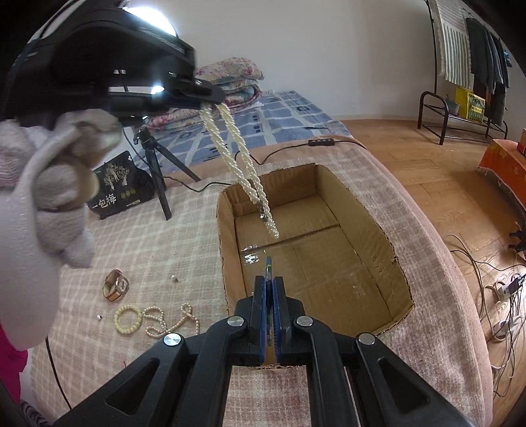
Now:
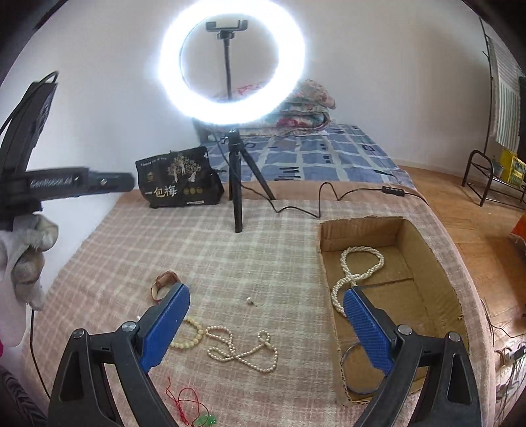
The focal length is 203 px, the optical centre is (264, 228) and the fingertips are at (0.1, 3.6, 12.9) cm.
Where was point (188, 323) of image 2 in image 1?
[131, 310]
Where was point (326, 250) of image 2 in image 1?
[240, 214]
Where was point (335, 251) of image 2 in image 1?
[251, 213]
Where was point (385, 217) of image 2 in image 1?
[294, 168]
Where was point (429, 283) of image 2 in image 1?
[355, 228]
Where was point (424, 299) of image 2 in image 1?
[353, 245]
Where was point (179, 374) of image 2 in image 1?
[130, 357]
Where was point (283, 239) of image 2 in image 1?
[203, 215]
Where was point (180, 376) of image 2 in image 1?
[131, 358]
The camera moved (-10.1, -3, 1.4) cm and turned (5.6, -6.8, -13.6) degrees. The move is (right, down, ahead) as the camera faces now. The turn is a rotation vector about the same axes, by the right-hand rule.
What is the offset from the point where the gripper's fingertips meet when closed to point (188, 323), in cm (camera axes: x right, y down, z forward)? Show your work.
Match in image 1: (131, 310)
Lens distortion: too large to triangulate
Depth by eye ≈ 25.2 cm
Right of the camera ≈ -10.9 cm
Down from the camera ≈ 13.7 cm
Offset = (right, down, depth) − fingertips = (-10.9, 13.7, 25.2) − (0.1, 3.6, 12.9) = (-11.0, 10.1, 12.3) cm
Between the fingers? no
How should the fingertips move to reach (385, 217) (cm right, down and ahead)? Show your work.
Match in image 1: (294, 168)
Lens distortion: too large to triangulate
Depth by eye ≈ 29.3 cm
Right of the camera ≈ 20.1 cm
Down from the camera ≈ -1.7 cm
Offset = (right, down, depth) − fingertips = (20.1, -1.7, 29.3) − (0.1, 3.6, 12.9) = (20.0, -5.3, 16.4) cm
Between the fingers? no
